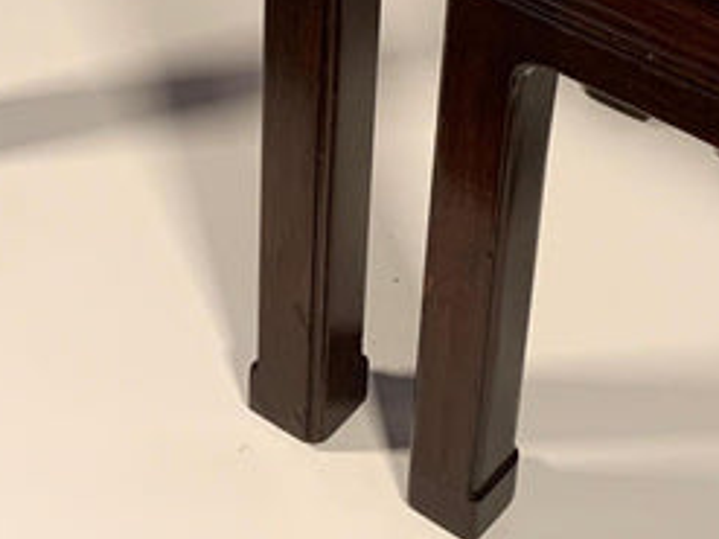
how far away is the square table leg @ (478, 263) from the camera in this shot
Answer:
About 1.868 m.
